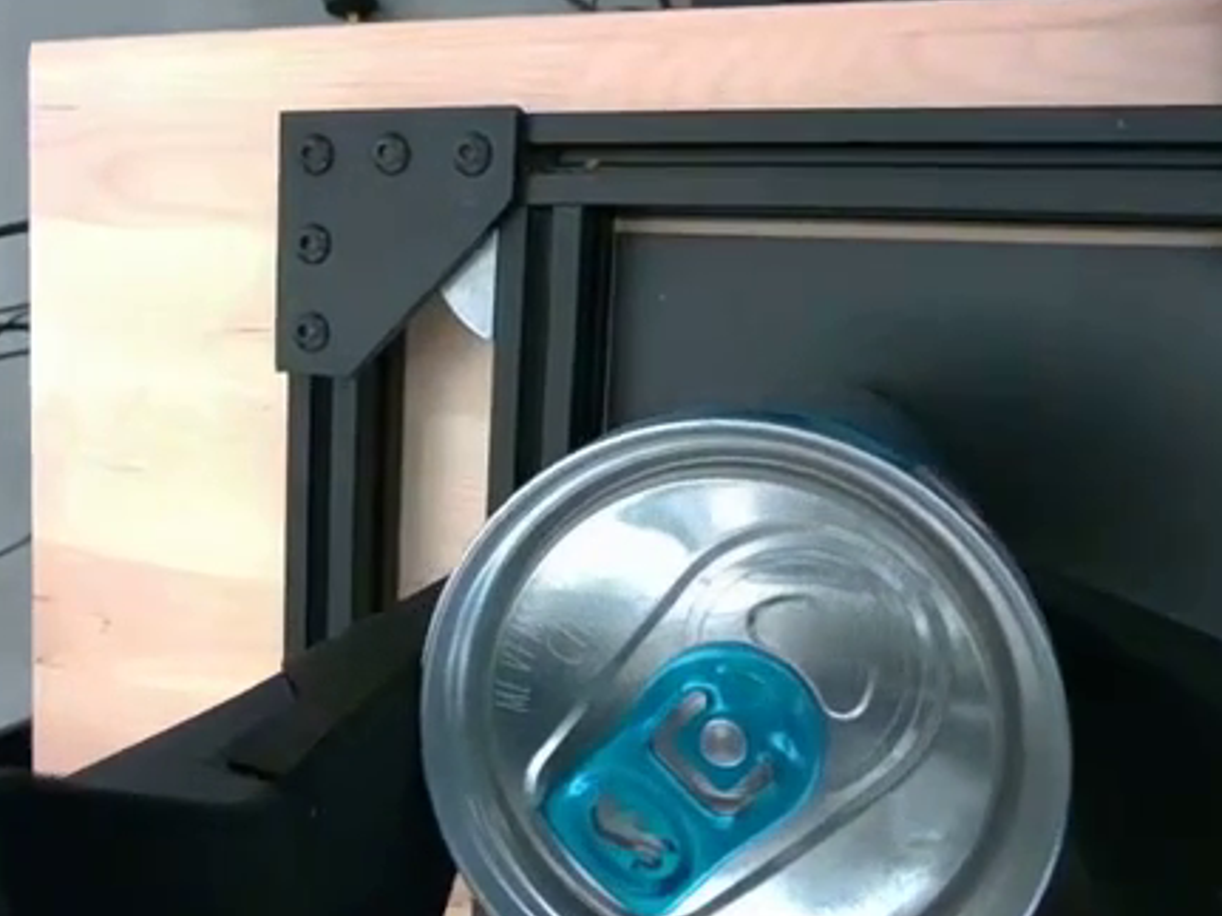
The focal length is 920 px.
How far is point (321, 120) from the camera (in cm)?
20.5
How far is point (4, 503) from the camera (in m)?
1.28
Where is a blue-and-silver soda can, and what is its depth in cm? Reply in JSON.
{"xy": [744, 716], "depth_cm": 7.5}
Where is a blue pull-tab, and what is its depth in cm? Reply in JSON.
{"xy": [701, 772], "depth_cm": 7.5}
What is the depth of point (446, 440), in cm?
22.8
